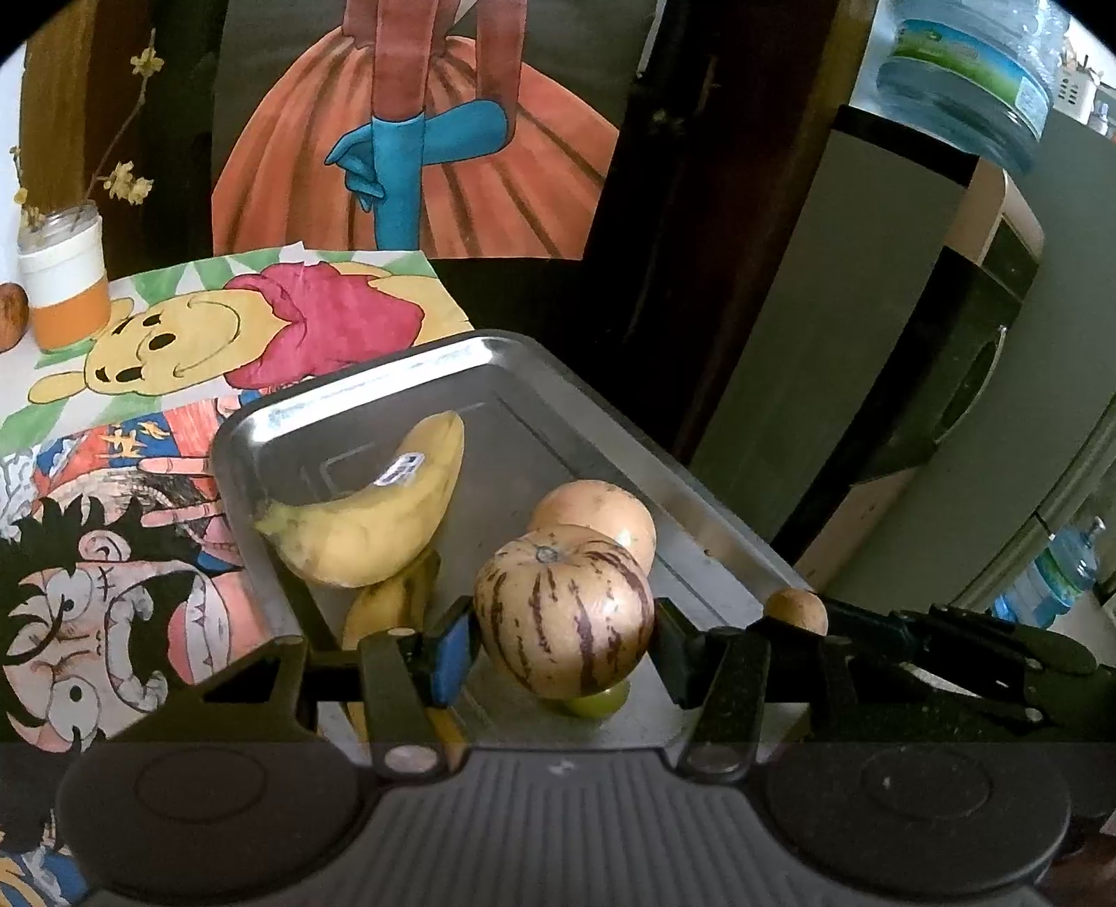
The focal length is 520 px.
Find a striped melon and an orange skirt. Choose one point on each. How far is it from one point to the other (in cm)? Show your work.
Striped melon: at (563, 605), depth ≈ 11.8 cm
Orange skirt: at (524, 199), depth ≈ 70.8 cm
Offset in the image plane ≈ 46.8 cm
Depth offset = 70.8 − 11.8 = 59.0 cm
Straight-line distance = √(offset in the image plane² + depth offset²) = √(46.8² + 59.0²) = 75.3 cm
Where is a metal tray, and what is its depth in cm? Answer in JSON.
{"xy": [319, 439], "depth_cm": 25.0}
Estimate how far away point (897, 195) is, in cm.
45.9
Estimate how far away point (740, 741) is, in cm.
6.3
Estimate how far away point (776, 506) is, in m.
0.74
